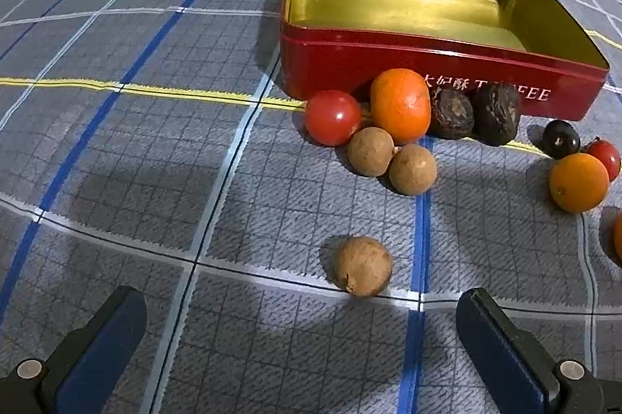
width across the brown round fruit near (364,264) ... 2.4 cm
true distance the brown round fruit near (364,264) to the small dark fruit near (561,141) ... 15.8 cm
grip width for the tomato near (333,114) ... 3.0 cm
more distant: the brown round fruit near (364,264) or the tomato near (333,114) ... The tomato
